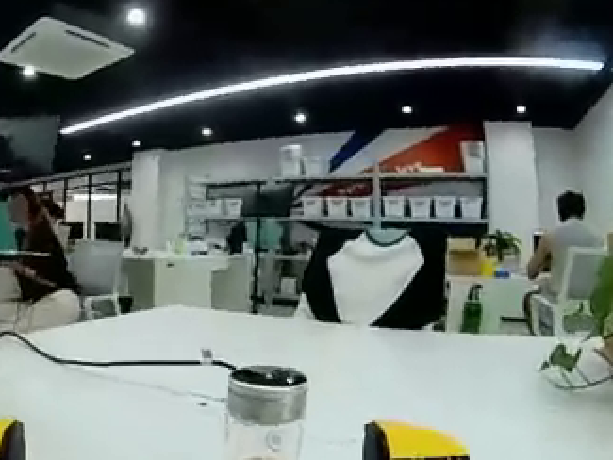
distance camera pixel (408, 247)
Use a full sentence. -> Looking through the camera, pixel (408, 247) is about 1.112 meters away.
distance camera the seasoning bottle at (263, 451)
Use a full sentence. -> Looking through the camera, the seasoning bottle at (263, 451) is about 0.233 meters away.
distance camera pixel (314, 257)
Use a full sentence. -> Looking through the camera, pixel (314, 257) is about 1.285 meters away.
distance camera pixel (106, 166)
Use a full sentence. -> Looking through the camera, pixel (106, 166) is about 5.351 meters away.
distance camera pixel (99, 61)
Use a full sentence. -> Looking through the camera, pixel (99, 61) is about 2.934 meters away.
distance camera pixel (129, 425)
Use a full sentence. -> Looking through the camera, pixel (129, 425) is about 0.374 meters away.
